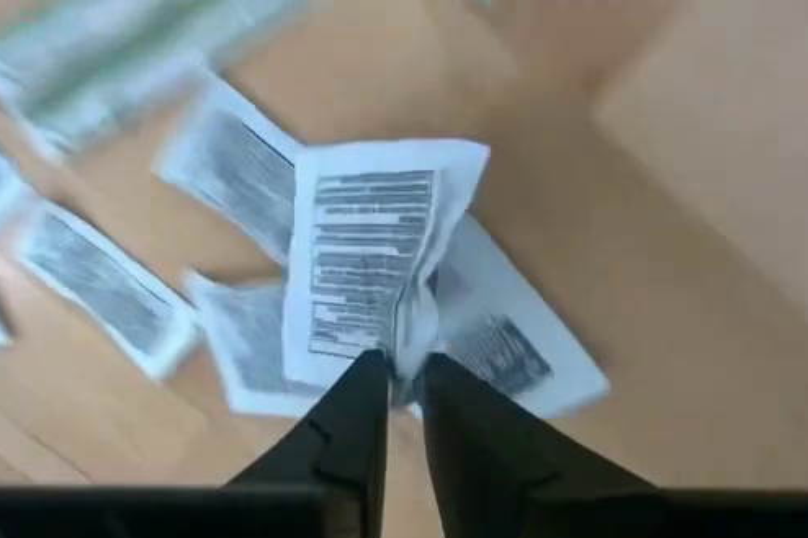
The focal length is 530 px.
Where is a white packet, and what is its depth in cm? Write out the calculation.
Position in the image: (67, 252)
Endpoints: (32, 217), (185, 355)
Size in the image = √((185 - 32)² + (355 - 217)²) = 206 px
True size ≈ 6.0 cm
Depth = focal length × true size / size in the image = 530 × 6.0 / 206 = 15.4 cm
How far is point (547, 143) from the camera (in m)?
0.111
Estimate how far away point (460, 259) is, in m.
0.127
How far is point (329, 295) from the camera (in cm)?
13.4
